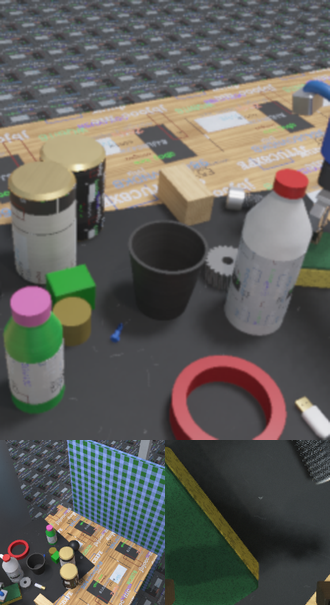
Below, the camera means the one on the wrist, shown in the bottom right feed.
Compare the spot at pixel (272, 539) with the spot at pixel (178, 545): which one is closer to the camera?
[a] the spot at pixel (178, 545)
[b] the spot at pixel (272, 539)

a

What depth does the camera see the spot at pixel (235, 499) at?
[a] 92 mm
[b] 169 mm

b

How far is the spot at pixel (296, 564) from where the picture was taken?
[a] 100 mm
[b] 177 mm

b

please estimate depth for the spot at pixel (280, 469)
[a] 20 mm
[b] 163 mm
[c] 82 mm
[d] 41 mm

b

